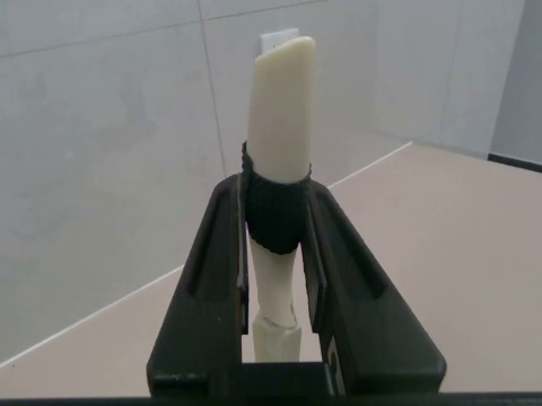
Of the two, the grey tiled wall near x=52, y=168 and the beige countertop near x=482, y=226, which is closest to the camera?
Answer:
the grey tiled wall
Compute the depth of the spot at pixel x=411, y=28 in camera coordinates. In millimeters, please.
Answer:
762 millimeters
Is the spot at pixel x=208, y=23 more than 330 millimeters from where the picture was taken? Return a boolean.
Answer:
true
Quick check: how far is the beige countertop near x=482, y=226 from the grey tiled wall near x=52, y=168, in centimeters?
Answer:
64.6 centimeters
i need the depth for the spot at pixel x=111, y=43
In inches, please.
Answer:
16.0 inches
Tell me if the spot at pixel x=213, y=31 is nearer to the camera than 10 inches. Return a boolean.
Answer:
false
